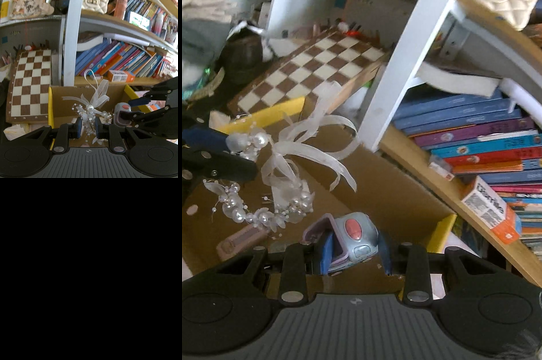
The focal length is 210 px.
[request] From the camera, how far is the spot at pixel [235, 56]? Answer in mm. Format: JSON
[reply] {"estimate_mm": 296}
[request] Between the spot at pixel [244, 20] and the spot at pixel [436, 75], what's the distance? Answer in mm. Format: JSON
[reply] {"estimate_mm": 396}
[request] What is the depth value of the spot at pixel [461, 35]? Answer in mm. Format: JSON
[reply] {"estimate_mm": 404}
[request] Find the depth of the spot at pixel [244, 20]. Answer in mm. Format: JSON
[reply] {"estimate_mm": 299}
[request] Report the depth value at the spot at pixel [436, 75]. Answer in mm. Format: JSON
[reply] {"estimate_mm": 295}
[request] At what distance from the camera does the spot at pixel [260, 61] appear? Answer in mm. Format: JSON
[reply] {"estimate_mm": 335}
